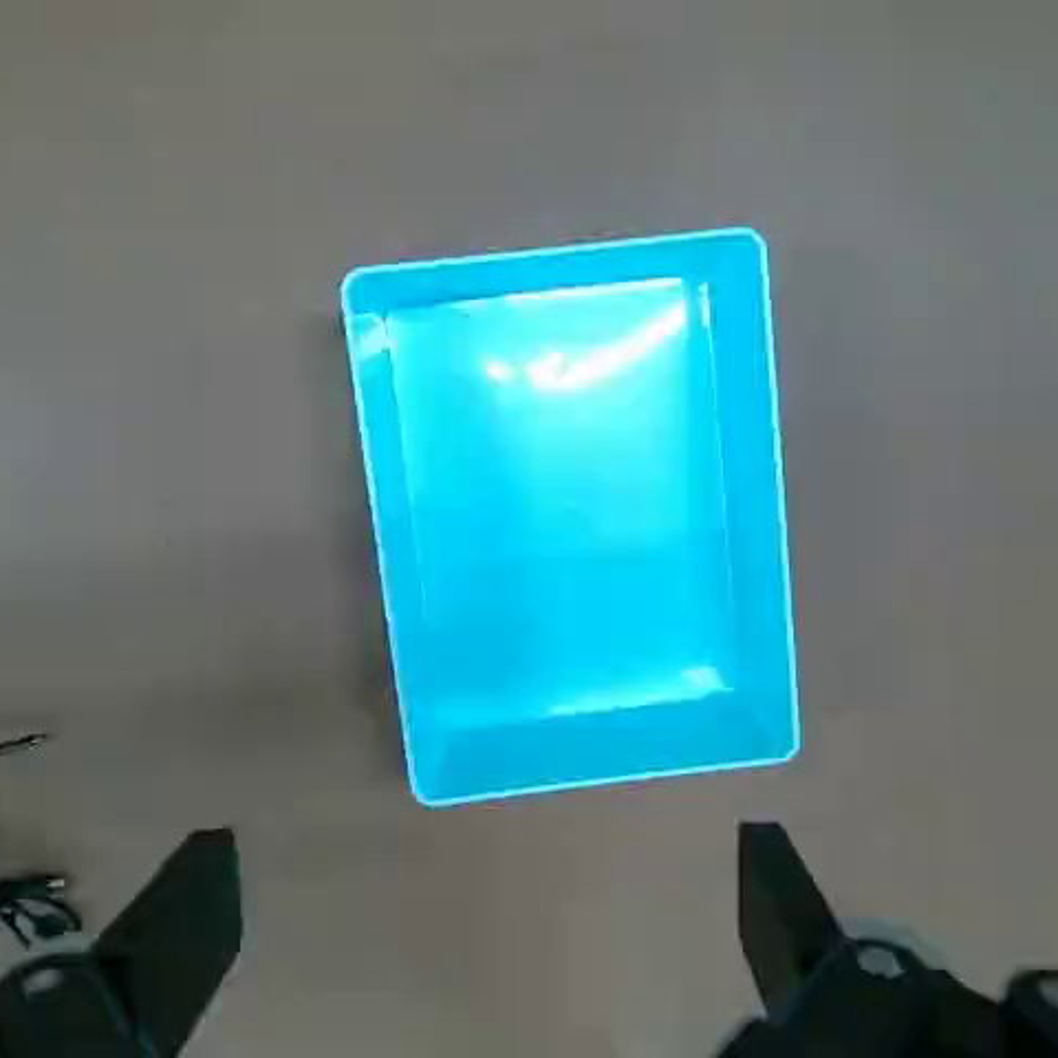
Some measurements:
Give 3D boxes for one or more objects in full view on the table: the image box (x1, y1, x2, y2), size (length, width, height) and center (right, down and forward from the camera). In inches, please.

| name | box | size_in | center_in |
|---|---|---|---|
| blue plastic tray | [342, 229, 800, 805] | [12.8, 10.0, 3.2] | [1.1, -0.3, 21.9] |

